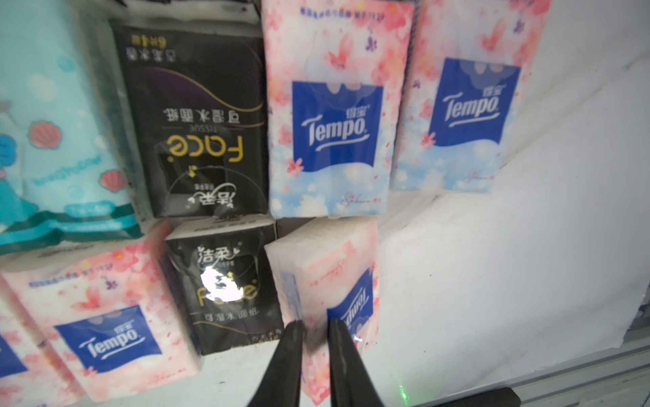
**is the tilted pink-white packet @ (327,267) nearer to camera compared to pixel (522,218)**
yes

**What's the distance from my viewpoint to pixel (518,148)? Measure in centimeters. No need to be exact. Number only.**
13

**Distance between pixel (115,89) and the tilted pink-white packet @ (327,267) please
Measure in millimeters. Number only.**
94

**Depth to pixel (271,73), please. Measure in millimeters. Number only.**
77

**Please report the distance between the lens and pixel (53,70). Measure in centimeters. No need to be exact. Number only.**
7

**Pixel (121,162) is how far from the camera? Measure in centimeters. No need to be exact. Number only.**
8

